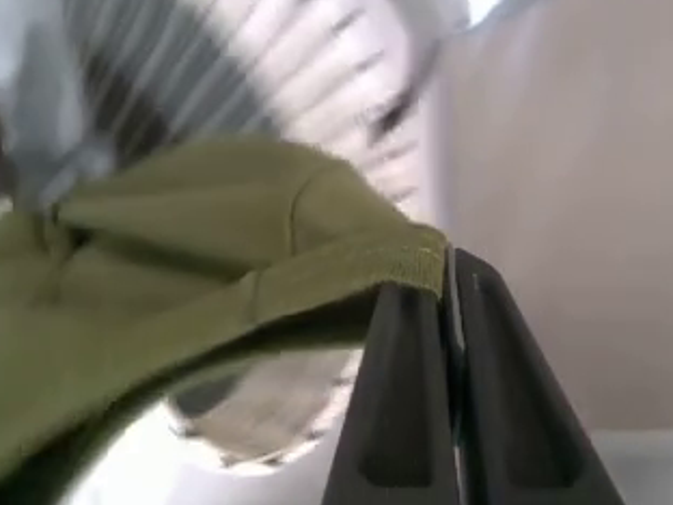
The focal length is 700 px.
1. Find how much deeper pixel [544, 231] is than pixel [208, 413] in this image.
54.3 centimeters.
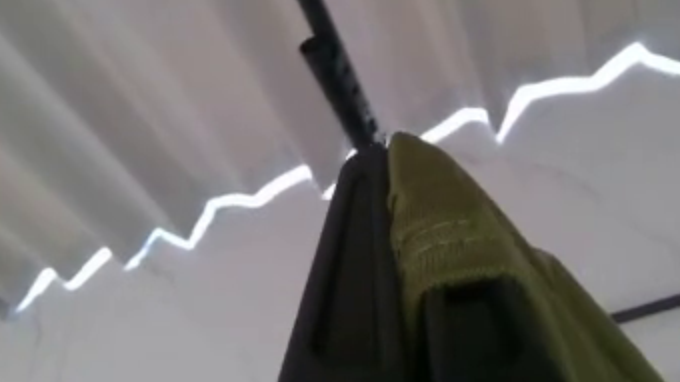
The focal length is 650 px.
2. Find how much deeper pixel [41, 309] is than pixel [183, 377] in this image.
32.4 centimeters.
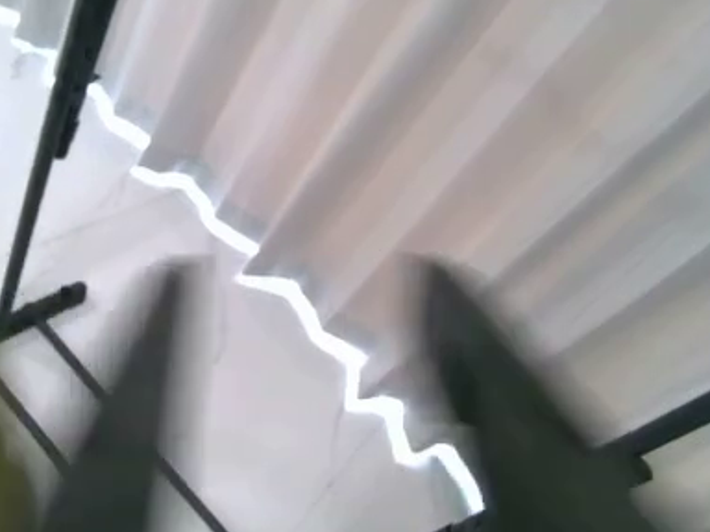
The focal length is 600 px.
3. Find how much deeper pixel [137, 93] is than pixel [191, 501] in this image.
49.5 centimeters.
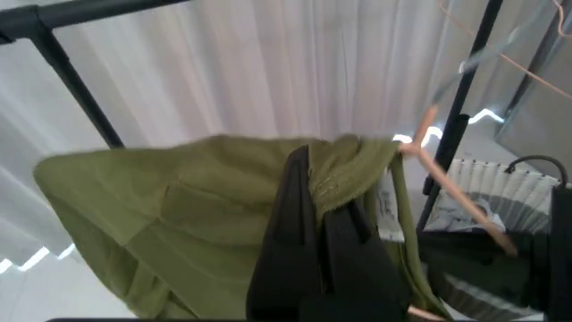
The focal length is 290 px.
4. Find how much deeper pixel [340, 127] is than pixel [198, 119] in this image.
24.6 centimeters.
